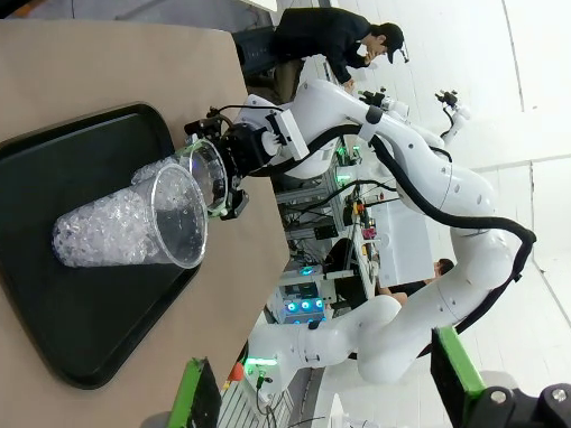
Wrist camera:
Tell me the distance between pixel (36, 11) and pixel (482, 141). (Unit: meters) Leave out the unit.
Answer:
3.66
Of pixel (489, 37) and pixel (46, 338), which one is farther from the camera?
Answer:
pixel (489, 37)
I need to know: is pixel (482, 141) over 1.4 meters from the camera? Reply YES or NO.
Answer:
YES
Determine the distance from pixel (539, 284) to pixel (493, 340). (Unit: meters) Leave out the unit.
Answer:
0.92
